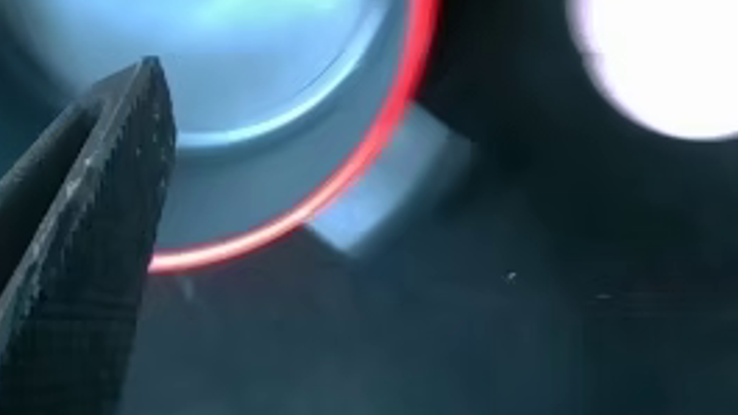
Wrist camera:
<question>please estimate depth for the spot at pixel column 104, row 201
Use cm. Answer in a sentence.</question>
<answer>The spot at pixel column 104, row 201 appears at a camera distance of 9.8 cm.</answer>
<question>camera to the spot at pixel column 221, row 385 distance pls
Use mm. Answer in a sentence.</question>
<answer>The distance from the camera to the spot at pixel column 221, row 385 is 320 mm.</answer>
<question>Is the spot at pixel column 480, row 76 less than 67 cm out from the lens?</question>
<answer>yes</answer>
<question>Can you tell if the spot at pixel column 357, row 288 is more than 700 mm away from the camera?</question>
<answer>no</answer>
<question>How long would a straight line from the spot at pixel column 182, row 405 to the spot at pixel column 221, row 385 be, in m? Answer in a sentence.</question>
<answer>The Euclidean distance from the spot at pixel column 182, row 405 to the spot at pixel column 221, row 385 measures 0.016 m.</answer>
